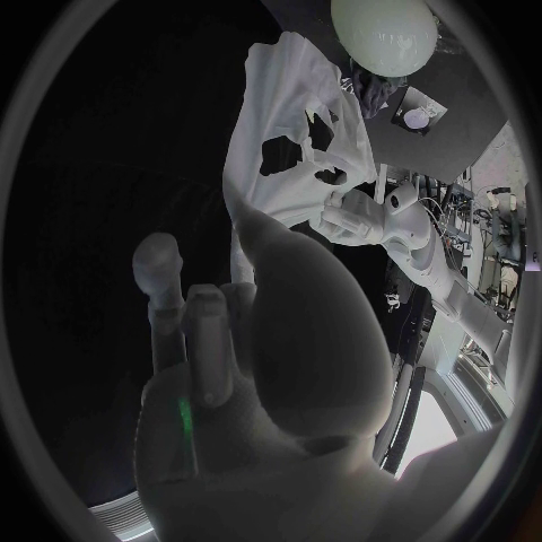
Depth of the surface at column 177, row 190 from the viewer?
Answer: The depth is 14.3 inches.
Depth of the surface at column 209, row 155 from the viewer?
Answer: The depth is 16.2 inches.
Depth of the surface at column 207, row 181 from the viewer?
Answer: The depth is 17.2 inches.
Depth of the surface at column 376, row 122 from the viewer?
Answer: The depth is 13.6 inches.
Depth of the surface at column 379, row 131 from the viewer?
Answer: The depth is 14.7 inches.
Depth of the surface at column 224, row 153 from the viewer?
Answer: The depth is 17.8 inches.
